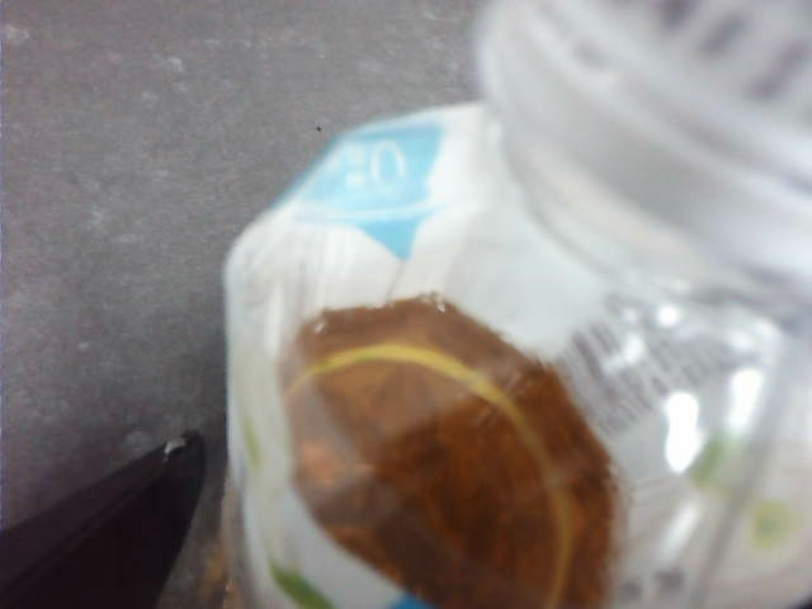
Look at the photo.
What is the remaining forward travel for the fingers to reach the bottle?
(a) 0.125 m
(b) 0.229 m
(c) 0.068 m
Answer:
a
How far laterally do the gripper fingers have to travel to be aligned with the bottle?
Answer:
0.002 m to the right
